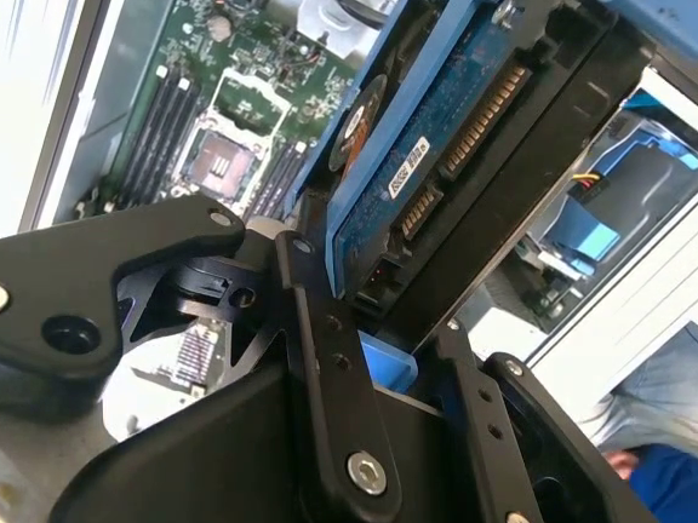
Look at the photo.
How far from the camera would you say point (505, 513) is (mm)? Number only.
71

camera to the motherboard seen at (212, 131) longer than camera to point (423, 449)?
yes

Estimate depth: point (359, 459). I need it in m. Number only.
0.066

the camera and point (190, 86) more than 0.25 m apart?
yes

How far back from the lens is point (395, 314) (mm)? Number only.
107

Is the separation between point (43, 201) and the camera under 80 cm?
yes

